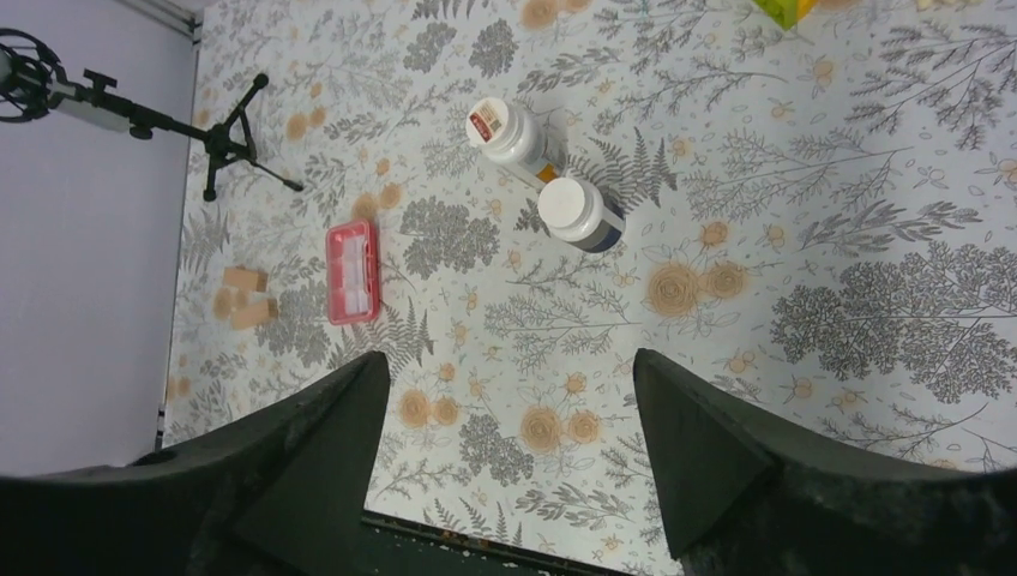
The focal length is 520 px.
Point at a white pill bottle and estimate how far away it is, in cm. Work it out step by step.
Pixel: (506, 132)
Edge pixels: (501, 166), (533, 115)
Size in pixels = √((533 - 501)² + (166 - 115)²) = 60 px
Actual size ≈ 4.8 cm
Distance = focal length · actual size / size in pixels = 520 · 4.8 / 60 = 41.6 cm
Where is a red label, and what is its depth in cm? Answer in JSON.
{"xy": [475, 117], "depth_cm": 41.1}
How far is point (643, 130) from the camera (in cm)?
45.8
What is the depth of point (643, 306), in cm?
44.2
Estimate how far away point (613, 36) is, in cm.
48.0
